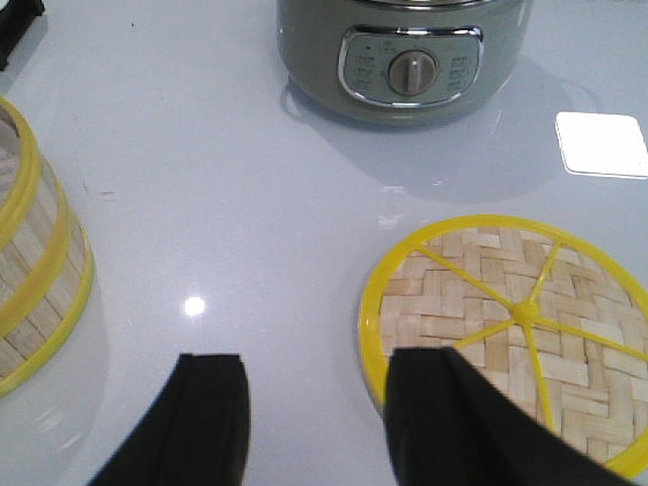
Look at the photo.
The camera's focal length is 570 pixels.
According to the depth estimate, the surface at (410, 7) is 44.6 centimeters from the camera.
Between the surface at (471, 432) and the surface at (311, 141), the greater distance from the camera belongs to the surface at (311, 141).
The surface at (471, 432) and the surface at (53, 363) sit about 39.3 centimeters from each other.
